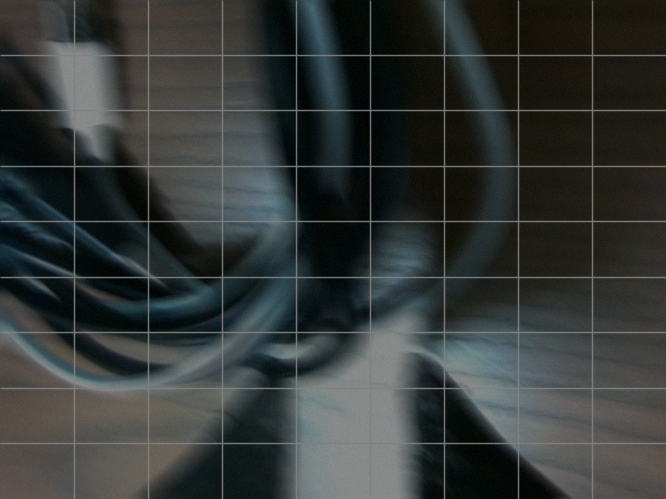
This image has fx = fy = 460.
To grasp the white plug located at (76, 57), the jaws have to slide left.
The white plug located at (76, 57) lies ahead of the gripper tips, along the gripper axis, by 24 mm.
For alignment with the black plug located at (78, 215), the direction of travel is left.
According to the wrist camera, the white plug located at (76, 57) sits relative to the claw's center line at 68 mm up.
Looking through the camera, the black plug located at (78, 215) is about 98 mm away.
